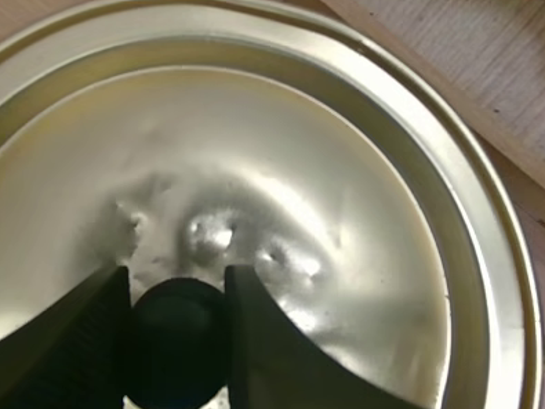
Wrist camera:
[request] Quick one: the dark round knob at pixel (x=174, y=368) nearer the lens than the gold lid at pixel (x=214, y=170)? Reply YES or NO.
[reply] YES.
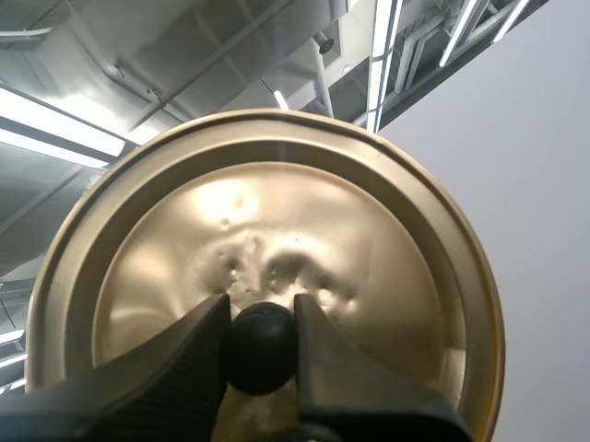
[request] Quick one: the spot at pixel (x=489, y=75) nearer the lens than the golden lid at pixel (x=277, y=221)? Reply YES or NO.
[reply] NO.
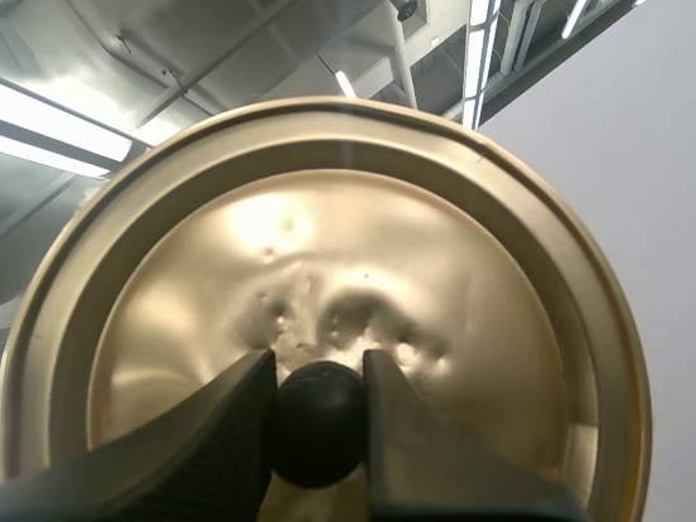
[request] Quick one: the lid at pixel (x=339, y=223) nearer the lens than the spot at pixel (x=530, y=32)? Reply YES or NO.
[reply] YES.
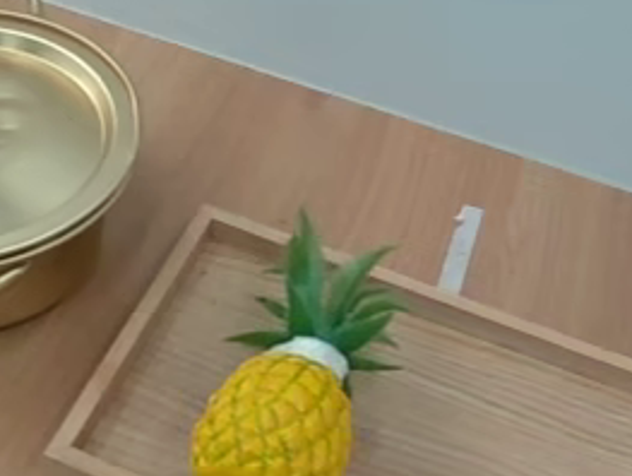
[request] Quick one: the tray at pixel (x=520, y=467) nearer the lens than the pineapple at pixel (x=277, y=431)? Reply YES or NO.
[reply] NO.
